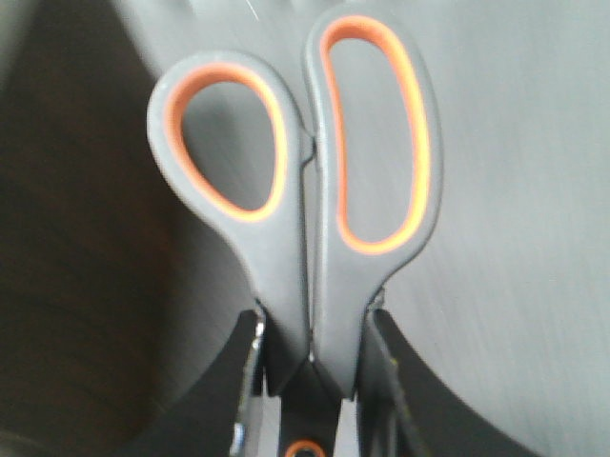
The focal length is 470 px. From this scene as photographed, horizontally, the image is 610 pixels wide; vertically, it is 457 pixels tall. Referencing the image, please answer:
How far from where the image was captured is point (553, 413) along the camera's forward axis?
11.28 inches

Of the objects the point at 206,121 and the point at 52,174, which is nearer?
the point at 52,174

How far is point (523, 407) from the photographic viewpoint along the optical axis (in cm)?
29.1

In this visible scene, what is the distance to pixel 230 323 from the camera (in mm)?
348

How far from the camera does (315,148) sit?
0.110 m

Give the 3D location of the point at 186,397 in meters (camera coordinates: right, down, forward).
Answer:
(-0.018, 0.027, 0.071)

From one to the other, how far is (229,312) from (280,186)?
0.265 m

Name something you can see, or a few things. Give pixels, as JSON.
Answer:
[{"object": "scissors", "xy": [305, 200]}]

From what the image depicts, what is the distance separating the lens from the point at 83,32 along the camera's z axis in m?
0.250

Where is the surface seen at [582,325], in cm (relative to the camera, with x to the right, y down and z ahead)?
(18.5, 7.2, 31.8)

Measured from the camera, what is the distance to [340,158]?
106 mm

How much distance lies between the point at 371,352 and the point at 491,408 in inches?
9.43

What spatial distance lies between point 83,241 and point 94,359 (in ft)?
0.204

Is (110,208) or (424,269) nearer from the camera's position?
(110,208)

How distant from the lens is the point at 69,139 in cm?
23.0

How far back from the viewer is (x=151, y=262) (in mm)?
314

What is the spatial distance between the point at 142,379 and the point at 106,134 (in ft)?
0.500

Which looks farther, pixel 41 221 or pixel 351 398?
pixel 41 221
